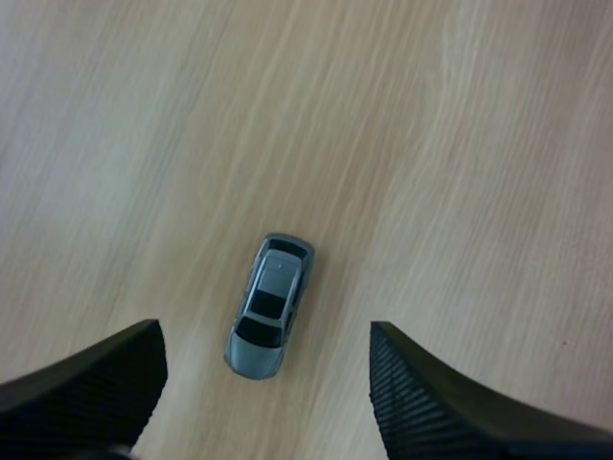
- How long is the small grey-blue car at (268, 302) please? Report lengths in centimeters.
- Looks like 6.7 centimeters.
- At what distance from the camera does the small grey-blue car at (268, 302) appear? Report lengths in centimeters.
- Roughly 16.3 centimeters.
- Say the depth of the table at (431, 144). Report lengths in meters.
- Roughly 0.192 meters.
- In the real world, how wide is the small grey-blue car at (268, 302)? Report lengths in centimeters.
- The small grey-blue car at (268, 302): about 2.5 centimeters.
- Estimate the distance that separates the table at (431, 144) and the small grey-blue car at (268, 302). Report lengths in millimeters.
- ~115 millimeters
